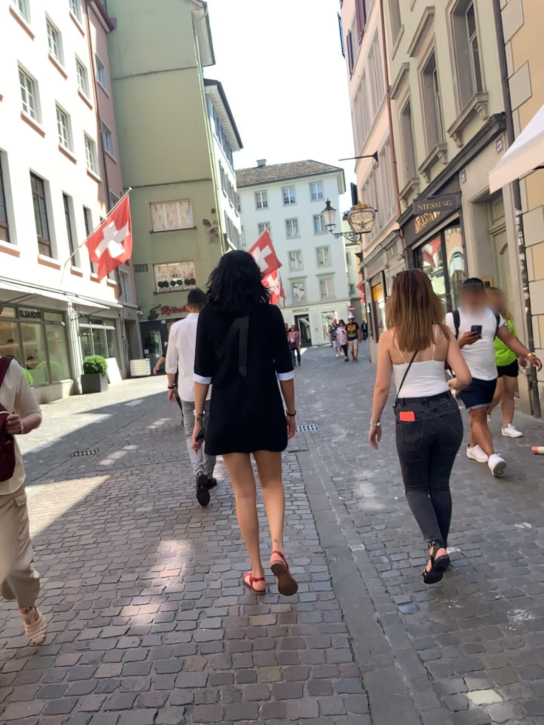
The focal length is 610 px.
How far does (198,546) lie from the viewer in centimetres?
378

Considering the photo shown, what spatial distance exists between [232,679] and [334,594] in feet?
2.74

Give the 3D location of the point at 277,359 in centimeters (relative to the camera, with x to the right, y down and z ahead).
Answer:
(2, 0, 302)

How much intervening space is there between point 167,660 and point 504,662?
4.30 ft

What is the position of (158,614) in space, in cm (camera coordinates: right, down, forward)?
(-54, 120, 289)

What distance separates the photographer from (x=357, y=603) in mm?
2891

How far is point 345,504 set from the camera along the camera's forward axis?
4.45 m

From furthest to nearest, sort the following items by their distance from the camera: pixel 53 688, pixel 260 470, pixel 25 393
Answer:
1. pixel 260 470
2. pixel 25 393
3. pixel 53 688

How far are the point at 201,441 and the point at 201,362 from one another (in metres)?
0.42

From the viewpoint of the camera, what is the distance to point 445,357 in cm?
305

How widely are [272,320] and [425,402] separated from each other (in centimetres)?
87

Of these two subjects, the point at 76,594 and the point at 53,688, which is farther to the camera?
the point at 76,594

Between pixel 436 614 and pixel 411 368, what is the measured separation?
1.15m

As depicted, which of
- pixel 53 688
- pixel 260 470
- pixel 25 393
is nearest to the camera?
pixel 53 688

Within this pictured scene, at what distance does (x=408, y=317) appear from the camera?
3.05 m

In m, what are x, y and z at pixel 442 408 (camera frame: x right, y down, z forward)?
(0.84, 0.24, 3.04)

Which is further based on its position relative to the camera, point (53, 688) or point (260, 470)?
point (260, 470)

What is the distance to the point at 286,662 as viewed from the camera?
2.41m

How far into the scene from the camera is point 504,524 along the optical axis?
3.70 metres

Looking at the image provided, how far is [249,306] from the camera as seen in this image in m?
2.93

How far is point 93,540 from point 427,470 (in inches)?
89.7

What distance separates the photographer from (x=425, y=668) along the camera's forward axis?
2.30 m
